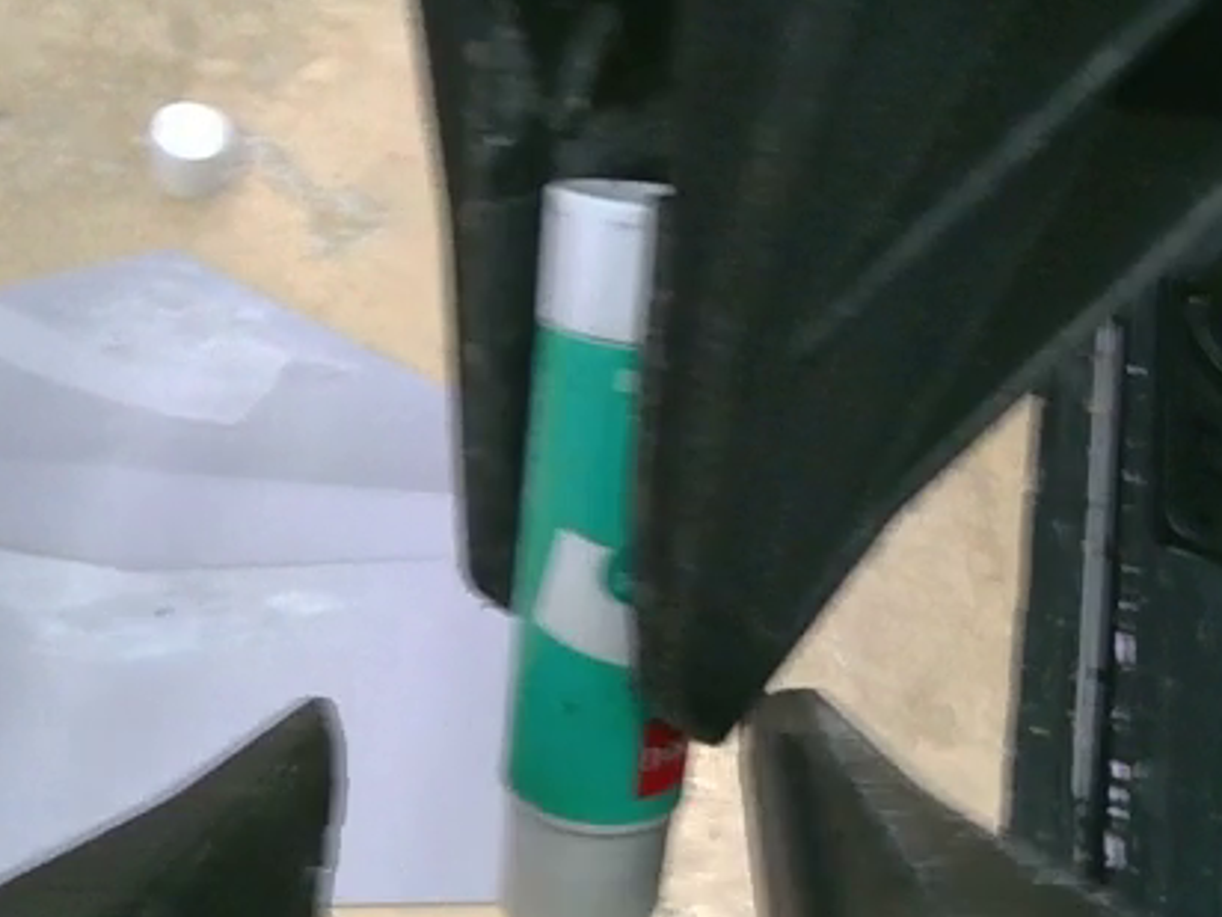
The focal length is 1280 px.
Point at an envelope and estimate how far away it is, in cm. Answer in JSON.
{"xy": [51, 520], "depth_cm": 32.3}
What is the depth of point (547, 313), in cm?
11.4
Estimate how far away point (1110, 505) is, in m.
0.455
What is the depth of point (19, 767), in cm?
29.9
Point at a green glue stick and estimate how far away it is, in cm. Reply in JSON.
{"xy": [591, 758], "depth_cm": 12.0}
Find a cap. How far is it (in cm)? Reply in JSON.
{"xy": [582, 876], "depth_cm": 12.5}
